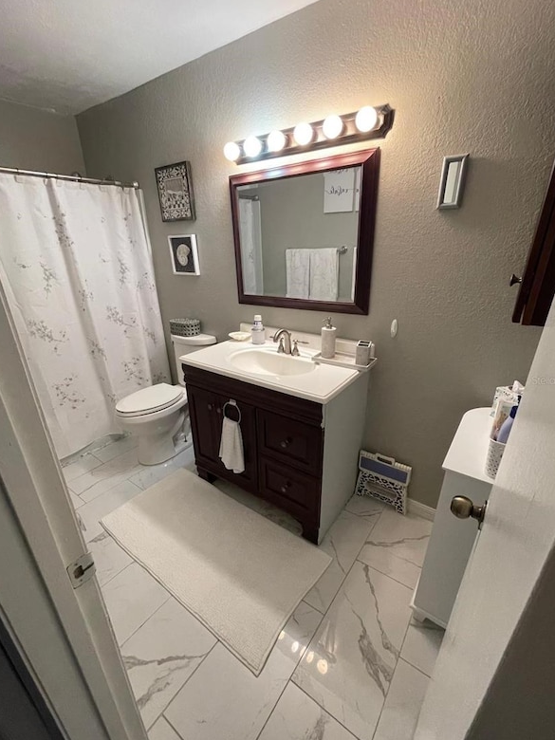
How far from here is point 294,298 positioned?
1.77 meters

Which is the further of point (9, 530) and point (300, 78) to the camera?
point (300, 78)

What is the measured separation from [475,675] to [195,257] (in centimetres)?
220

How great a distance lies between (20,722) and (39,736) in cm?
6

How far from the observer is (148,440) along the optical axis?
6.95 feet

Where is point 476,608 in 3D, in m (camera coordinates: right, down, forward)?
(0.32, 0.38, 0.49)

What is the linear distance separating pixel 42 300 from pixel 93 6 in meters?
1.40

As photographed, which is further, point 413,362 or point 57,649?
point 413,362

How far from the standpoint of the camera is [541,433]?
0.38 m

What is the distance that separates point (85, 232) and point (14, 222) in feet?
1.23

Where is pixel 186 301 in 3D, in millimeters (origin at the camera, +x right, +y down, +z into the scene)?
(-664, -497, 2319)

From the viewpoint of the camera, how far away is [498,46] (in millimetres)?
1092

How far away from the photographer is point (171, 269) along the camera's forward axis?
91.1 inches

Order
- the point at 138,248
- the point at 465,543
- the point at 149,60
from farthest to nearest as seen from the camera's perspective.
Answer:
the point at 138,248 → the point at 149,60 → the point at 465,543

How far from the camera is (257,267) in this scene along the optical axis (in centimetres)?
185

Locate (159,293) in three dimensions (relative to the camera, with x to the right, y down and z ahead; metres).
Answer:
(-0.92, -0.59, 2.48)

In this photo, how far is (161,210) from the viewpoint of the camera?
2.17 m

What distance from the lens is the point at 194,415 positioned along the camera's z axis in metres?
1.81

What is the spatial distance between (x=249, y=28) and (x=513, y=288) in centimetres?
165

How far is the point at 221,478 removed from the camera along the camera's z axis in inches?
75.0

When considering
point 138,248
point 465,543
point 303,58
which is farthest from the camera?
point 138,248

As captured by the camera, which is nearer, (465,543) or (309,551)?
(465,543)

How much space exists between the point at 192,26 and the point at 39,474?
6.55ft
